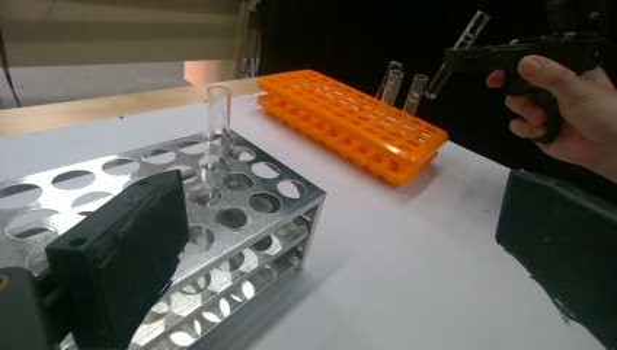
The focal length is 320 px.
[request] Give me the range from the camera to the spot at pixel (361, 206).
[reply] 0.326 metres
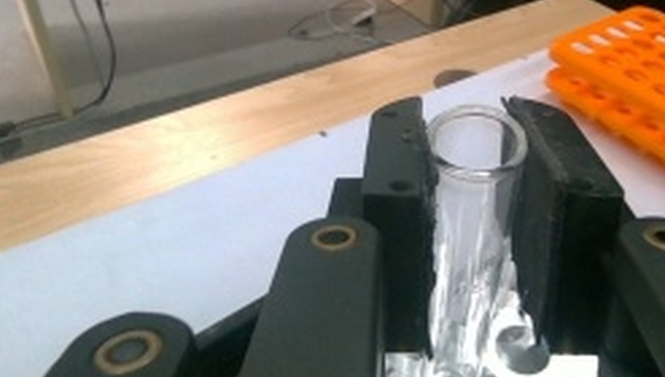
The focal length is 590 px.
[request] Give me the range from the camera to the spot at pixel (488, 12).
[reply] 1.480 metres
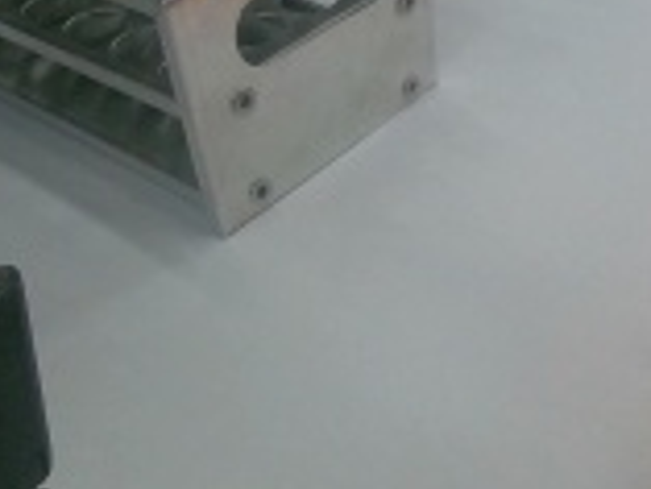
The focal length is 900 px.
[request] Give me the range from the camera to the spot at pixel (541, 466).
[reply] 0.193 metres
